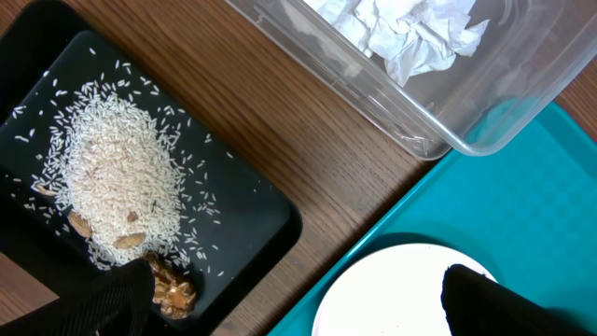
### Could you tell me how far to the left or right the black tray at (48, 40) is from the fingers in inches? Number only. Use signs: + is right.
-8.2

### How far apart are the fingertips and the white dish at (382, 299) in inches? Number only.
9.1

### Would the black tray remain out ahead of the end effector after it moves 5 in forward?
Yes

### What vertical offset, in the gripper frame, lies between the black tray and the gripper's approach axis in inches? Number only. Count down as positive.
-2.3

